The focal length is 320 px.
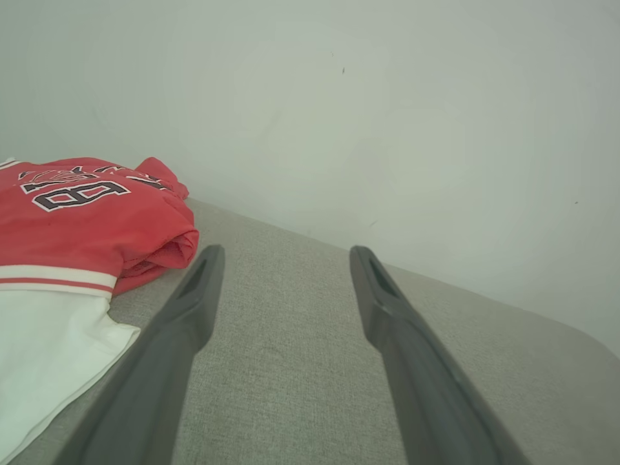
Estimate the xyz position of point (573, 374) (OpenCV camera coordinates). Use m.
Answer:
(0.360, 0.194, 0.442)

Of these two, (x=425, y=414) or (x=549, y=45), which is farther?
(x=549, y=45)

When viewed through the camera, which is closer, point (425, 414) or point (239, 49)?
point (425, 414)

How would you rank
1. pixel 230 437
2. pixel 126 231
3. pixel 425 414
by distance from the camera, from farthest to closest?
pixel 126 231
pixel 230 437
pixel 425 414

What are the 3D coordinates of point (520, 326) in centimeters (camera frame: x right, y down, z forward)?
(33.0, 14.8, 51.4)

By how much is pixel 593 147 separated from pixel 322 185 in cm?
54.6

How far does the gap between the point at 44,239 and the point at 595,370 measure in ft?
2.332

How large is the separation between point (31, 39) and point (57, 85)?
0.274 ft

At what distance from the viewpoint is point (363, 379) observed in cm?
27.6

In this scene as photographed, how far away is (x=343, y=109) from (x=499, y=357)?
1.517 ft

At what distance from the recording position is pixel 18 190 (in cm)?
23.3

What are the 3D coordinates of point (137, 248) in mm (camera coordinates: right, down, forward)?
(-142, 13, 241)

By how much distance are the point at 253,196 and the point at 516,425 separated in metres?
0.538

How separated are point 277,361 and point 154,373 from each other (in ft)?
0.691

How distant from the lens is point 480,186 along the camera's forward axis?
683 mm

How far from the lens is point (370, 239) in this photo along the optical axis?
0.712 meters

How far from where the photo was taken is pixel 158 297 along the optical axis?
26.1 centimetres

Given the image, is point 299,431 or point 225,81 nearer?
point 299,431

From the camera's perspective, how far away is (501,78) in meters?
0.598

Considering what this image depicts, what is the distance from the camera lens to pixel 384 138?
2.048 feet

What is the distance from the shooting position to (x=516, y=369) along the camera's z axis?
390 mm

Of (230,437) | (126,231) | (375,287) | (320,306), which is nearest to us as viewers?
(375,287)

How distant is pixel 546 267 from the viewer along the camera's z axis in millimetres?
782
